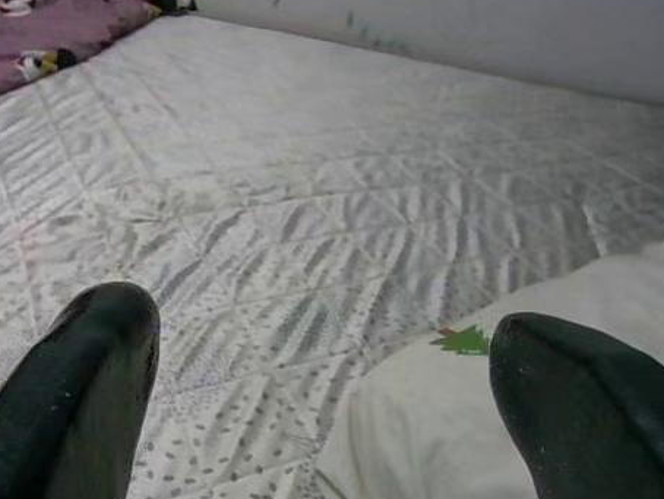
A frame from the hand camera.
**Question:** Could you estimate how far point (27, 164) is from the camera?
**Answer:** Estimated at 840 mm.

**Question:** Of point (405, 152) and point (223, 227), which is a longer way from the camera?
**Answer:** It's point (405, 152).

**Question:** Any idea how far point (405, 152) is from point (575, 176)?
**Answer:** approx 285 mm

**Question:** How far into the scene is point (291, 240), counting from the camera?
**Answer:** About 760 mm.

**Question:** Give me the depth of point (575, 176).
**Answer:** It's roughly 1029 mm from the lens.

**Question:** how far is point (440, 169) from point (291, 240) in real life
**Answer:** That's roughly 340 mm.

**Question:** Is it more than 2200 mm from the camera to point (440, 169)? Reply YES or NO.
**Answer:** NO

